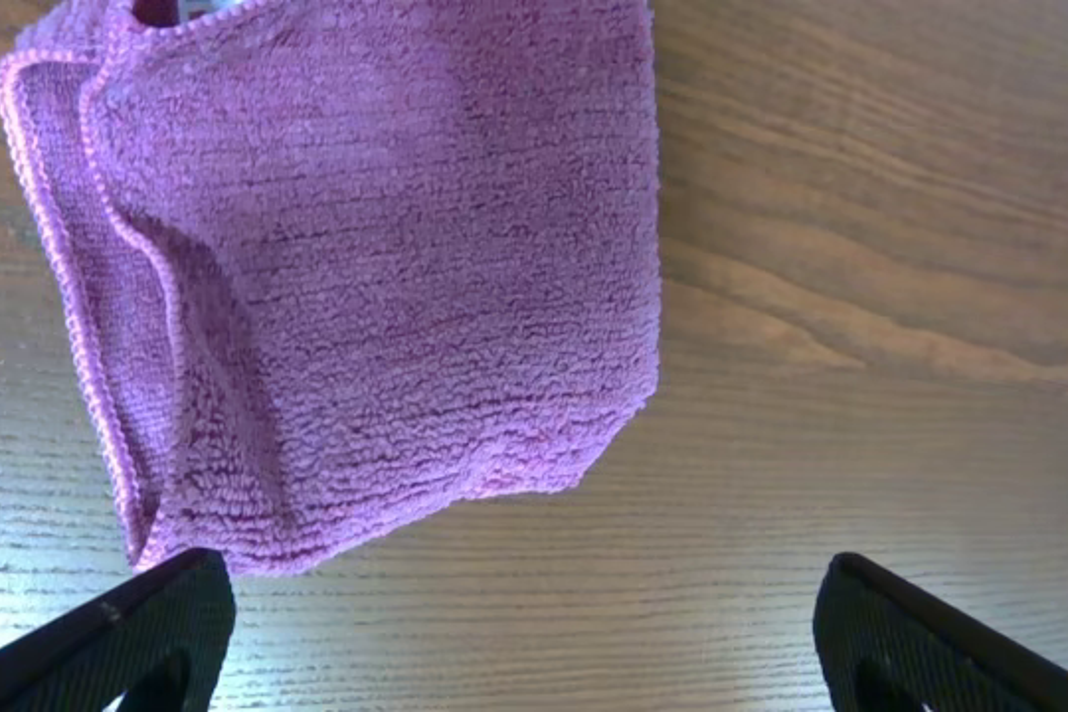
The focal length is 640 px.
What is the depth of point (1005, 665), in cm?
6.1
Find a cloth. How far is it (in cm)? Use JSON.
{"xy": [374, 277], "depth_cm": 15.5}
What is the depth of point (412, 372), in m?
0.150
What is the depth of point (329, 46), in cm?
15.3
